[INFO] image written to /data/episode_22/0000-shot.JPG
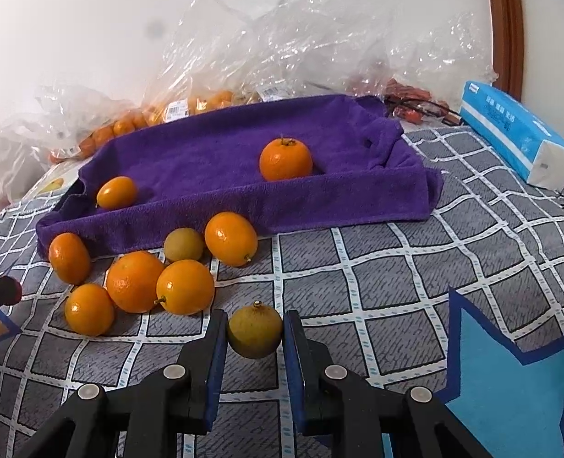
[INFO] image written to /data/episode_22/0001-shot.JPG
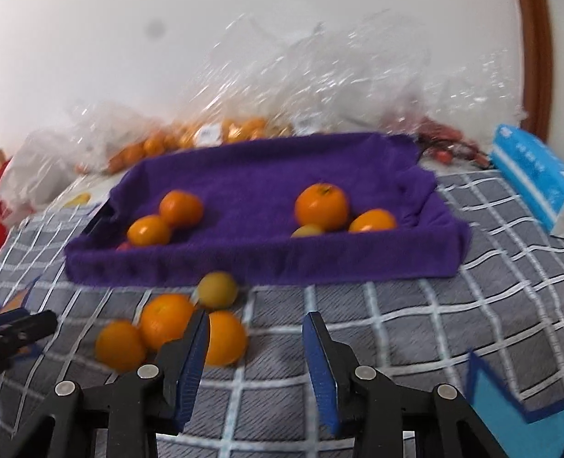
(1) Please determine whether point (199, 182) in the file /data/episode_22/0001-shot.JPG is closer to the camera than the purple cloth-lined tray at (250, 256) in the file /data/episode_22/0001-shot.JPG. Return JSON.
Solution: {"value": false}
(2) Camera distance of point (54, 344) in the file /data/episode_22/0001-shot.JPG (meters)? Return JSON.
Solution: {"value_m": 0.160}
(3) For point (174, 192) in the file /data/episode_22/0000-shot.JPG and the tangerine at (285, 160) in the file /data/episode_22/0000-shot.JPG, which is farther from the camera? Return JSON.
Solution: {"value": "point (174, 192) in the file /data/episode_22/0000-shot.JPG"}
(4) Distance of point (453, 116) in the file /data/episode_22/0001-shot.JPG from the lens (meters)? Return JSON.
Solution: {"value_m": 0.370}
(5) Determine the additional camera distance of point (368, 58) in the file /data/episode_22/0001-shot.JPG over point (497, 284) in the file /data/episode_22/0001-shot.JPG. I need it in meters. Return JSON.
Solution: {"value_m": 0.123}
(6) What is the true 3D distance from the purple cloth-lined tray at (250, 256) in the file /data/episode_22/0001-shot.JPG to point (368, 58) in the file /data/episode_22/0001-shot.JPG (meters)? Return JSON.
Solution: {"value_m": 0.280}
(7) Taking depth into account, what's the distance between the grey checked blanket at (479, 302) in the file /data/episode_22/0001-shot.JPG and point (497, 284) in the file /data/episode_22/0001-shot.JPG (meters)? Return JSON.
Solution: {"value_m": 0.025}
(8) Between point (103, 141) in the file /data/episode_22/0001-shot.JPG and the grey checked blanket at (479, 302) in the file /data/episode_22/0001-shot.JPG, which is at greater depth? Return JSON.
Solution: {"value": "point (103, 141) in the file /data/episode_22/0001-shot.JPG"}
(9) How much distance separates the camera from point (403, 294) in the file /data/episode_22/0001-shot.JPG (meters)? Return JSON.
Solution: {"value_m": 0.179}
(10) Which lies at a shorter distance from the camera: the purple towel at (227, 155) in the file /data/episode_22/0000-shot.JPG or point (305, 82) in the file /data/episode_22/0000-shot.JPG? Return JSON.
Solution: {"value": "purple towel at (227, 155) in the file /data/episode_22/0000-shot.JPG"}
